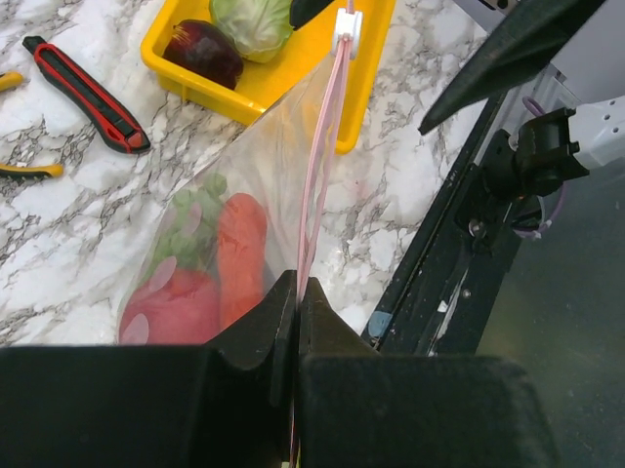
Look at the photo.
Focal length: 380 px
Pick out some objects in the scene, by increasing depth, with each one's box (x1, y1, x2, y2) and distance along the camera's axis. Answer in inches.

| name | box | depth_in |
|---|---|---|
| white cord lock | [331, 8, 363, 60] | 5.1 |
| yellow black handled tool | [0, 71, 63, 180] | 14.2 |
| purple eggplant | [163, 20, 243, 90] | 15.5 |
| red black utility knife | [22, 36, 150, 154] | 15.7 |
| green cabbage | [209, 0, 293, 63] | 16.8 |
| yellow plastic bin | [141, 0, 396, 154] | 19.1 |

